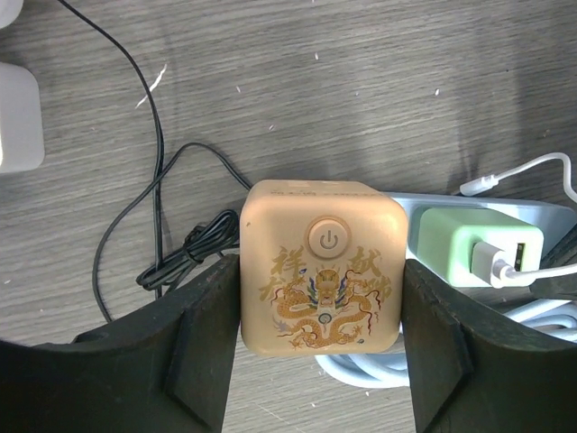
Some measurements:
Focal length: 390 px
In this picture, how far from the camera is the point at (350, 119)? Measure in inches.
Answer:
8.1 in
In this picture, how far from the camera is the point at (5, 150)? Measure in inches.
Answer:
6.9 in
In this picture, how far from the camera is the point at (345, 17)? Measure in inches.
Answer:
7.6 in
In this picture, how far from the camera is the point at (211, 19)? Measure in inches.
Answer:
7.6 in
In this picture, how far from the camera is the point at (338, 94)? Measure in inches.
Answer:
8.0 in
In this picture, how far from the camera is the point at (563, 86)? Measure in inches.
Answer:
8.1 in
